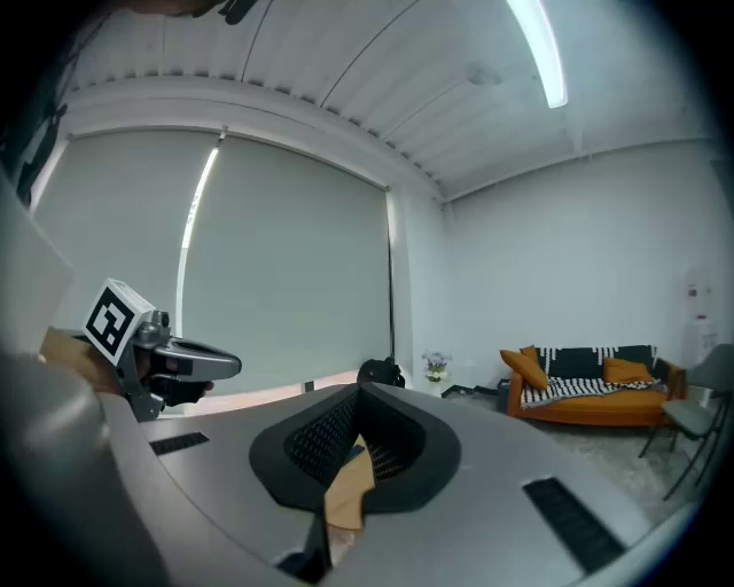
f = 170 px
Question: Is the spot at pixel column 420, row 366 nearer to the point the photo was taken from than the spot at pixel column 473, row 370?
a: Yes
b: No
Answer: a

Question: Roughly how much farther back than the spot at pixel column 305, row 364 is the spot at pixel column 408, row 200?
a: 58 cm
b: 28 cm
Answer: a

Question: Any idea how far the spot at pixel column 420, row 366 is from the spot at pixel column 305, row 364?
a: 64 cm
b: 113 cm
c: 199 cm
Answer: b

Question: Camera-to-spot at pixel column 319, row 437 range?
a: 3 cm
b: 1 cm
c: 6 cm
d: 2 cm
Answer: c

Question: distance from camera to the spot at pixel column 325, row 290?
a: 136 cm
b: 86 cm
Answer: a

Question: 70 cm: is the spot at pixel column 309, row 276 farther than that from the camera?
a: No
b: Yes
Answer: b

